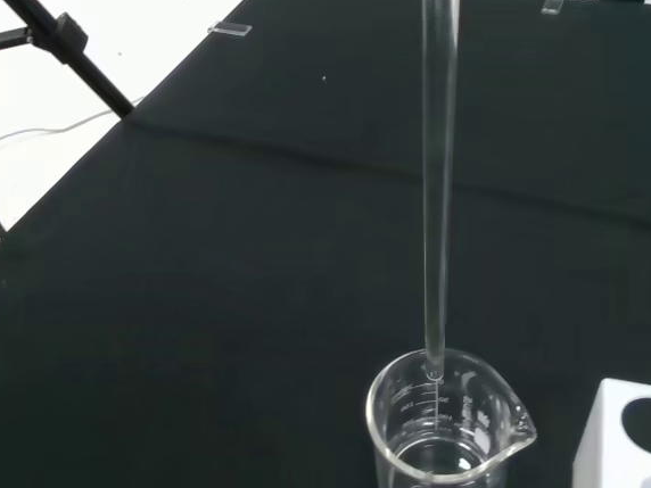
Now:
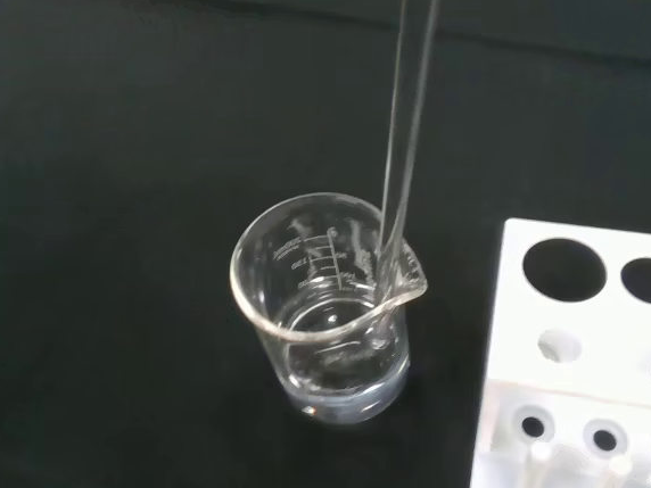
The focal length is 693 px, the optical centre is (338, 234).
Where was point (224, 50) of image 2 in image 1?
[314, 201]
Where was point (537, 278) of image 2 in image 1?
[634, 432]
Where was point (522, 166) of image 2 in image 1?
[591, 321]
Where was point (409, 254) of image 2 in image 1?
[518, 404]
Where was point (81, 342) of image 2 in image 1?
[195, 467]
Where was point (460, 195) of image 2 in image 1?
[536, 344]
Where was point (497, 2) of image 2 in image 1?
[556, 171]
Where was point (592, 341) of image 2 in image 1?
out of view
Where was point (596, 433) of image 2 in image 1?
out of view
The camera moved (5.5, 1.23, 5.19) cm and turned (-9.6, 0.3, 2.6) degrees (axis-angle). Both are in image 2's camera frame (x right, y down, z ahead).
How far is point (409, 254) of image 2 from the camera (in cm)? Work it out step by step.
Match in image 1: (518, 404)
Lens distortion: small
Without the rotation = (518, 404) rotated by (9.6, -0.3, -2.6) degrees = (514, 277)
Parallax in x = 514 - 409 = 105 px
Pixels from centre = 514 - 338 = 176 px
Depth = (focal length · move right - pixels from centre · move ahead) / parallax = (693 · 5.5 - 176 · 5.19) / 105 = (3811.5 - 913.44) / 105 = 2898.06 / 105 = 27.6 cm
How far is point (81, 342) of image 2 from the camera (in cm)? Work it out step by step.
Match in image 1: (195, 467)
Lens distortion: small
Without the rotation = (195, 467) rotated by (9.6, -0.3, -2.6) degrees = (205, 350)
Parallax in x = 205 - 81 = 124 px
Pixels from centre = 205 - 338 = -133 px
Depth = (focal length · move right - pixels from centre · move ahead) / parallax = (693 · 5.5 - (-133) · 5.19) / 124 = (3811.5 - (-690.27)) / 124 = 4501.77 / 124 = 36.3 cm
